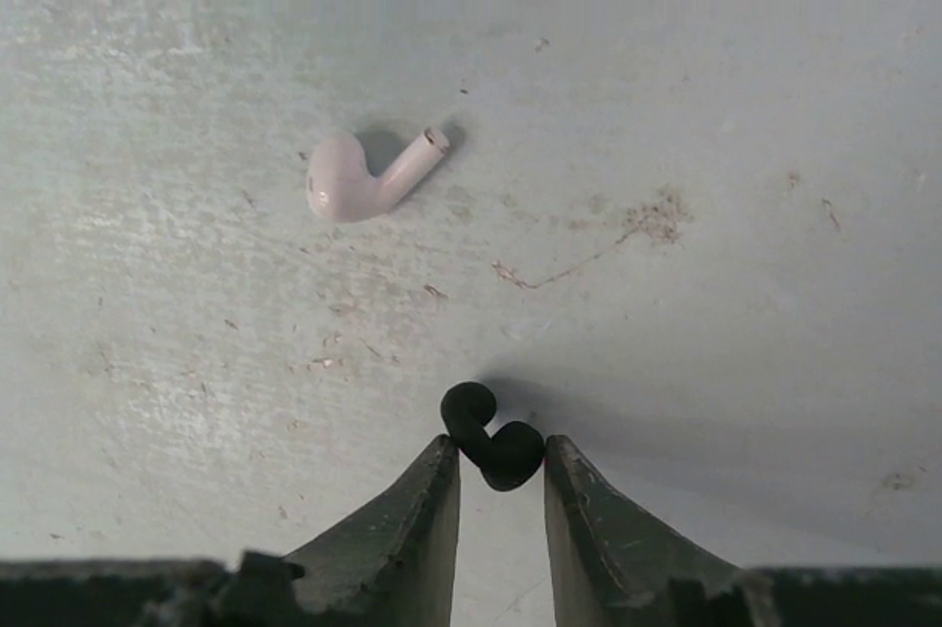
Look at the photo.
Input: If the black earbud at (x=507, y=454) were exchanged with the white earbud at (x=349, y=195), would the black earbud at (x=507, y=454) have to travel leftward in the camera's view?
Output: yes
Input: Measuring how far the black earbud at (x=507, y=454) is from the white earbud at (x=349, y=195), with the tape's end hooked on the white earbud at (x=349, y=195), which way does the tape run across the photo: right or left?
Output: right
